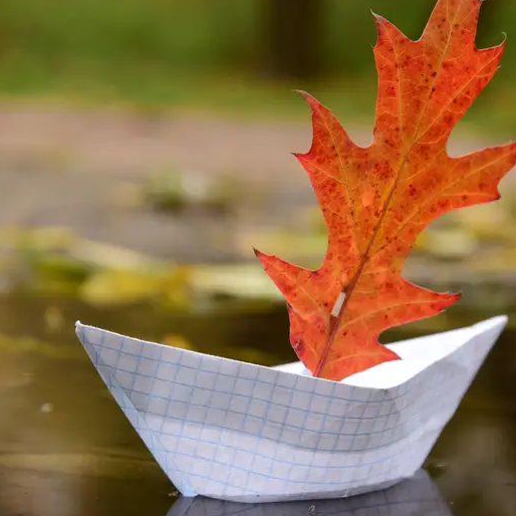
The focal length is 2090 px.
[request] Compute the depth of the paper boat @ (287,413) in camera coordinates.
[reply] 553 mm
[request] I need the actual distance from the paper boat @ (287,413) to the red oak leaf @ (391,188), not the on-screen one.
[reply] 66 mm
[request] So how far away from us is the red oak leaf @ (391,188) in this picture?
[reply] 557 mm
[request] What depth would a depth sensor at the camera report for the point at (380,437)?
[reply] 572 mm
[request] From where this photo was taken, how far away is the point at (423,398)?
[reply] 581 mm
